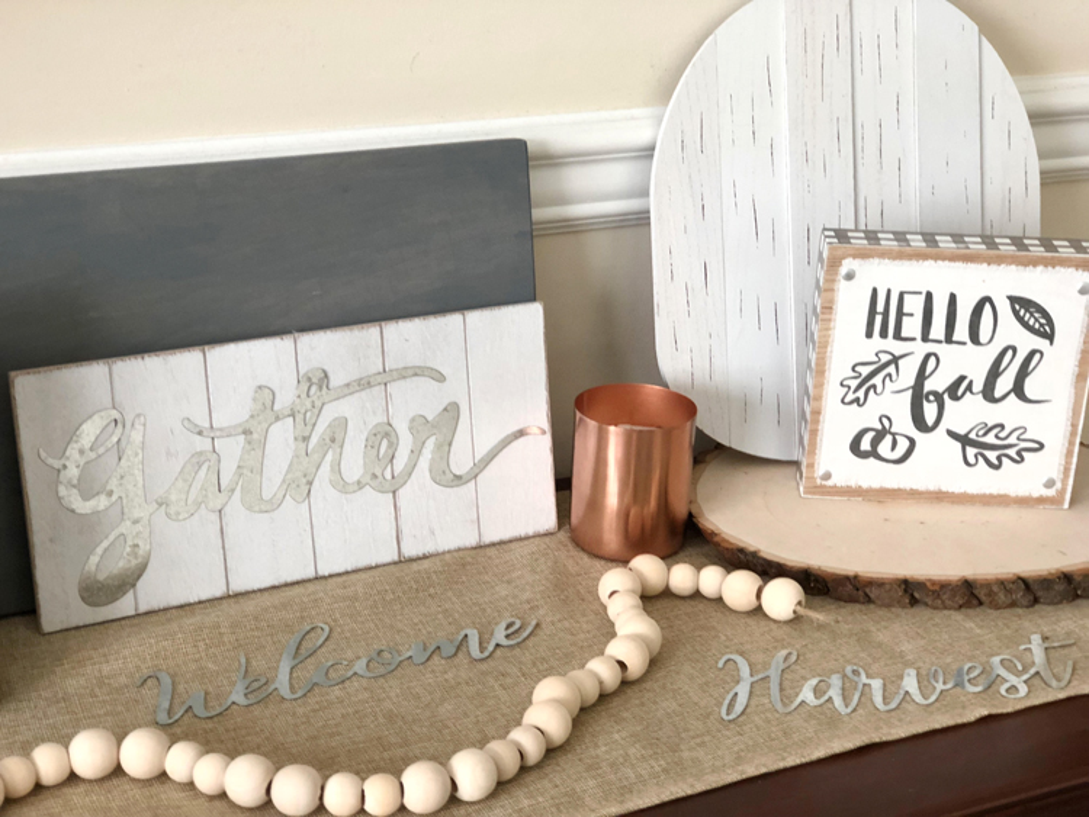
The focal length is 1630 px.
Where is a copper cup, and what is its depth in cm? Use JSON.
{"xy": [630, 470], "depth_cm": 100.9}
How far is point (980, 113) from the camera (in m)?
1.11
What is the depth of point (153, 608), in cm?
96.6
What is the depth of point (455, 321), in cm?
101.6
